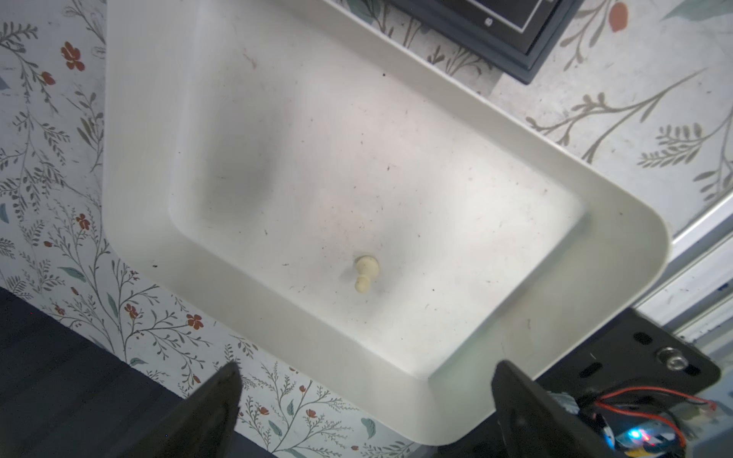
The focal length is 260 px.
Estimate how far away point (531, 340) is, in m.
0.150
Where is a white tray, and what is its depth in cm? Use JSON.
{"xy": [515, 166], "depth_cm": 14.2}
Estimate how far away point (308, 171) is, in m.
0.166
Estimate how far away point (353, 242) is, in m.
0.177
